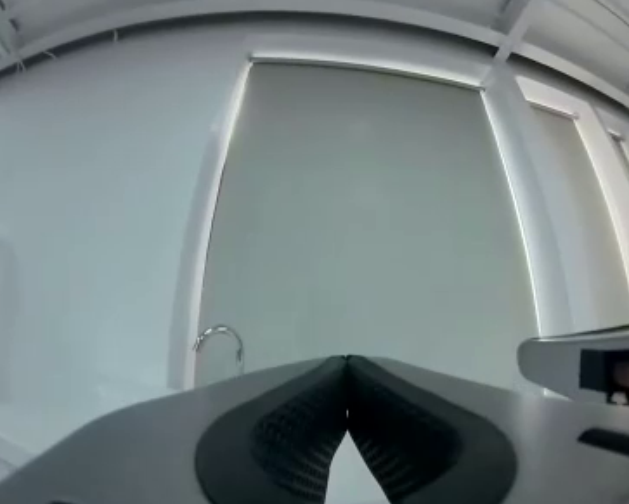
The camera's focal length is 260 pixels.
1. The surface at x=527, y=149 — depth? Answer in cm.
104.8 cm.
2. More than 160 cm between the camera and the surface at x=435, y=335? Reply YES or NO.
NO.
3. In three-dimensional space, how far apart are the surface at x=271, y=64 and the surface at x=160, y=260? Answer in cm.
128.9 cm.
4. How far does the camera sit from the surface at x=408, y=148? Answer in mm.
1208 mm.
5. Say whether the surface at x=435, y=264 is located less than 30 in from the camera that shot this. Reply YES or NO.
NO.
